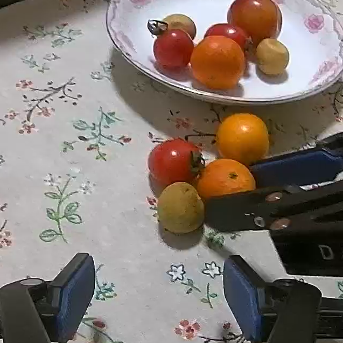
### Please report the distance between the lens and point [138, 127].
approximately 25.6 centimetres

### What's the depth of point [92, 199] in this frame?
approximately 22.2 centimetres

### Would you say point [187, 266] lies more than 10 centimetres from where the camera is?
yep

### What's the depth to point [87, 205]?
approximately 22.0 centimetres

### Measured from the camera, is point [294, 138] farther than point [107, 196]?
yep

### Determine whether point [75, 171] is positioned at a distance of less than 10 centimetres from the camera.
nope

